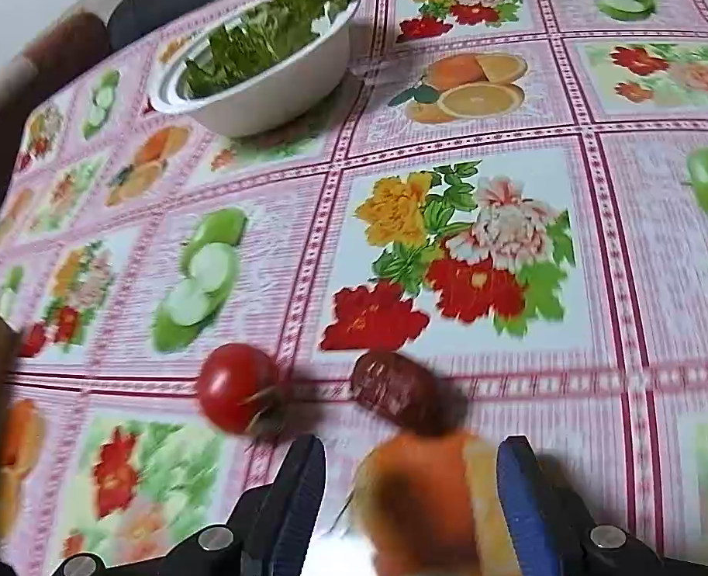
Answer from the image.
i need the depth for the spot at pixel (3, 265) 37.0 cm.
i need the depth for the spot at pixel (346, 287) 19.1 cm.
What depth does the camera see the spot at pixel (8, 421) at? 23.4 cm.
Depth of the spot at pixel (628, 298) from the viewer? 14.1 cm.
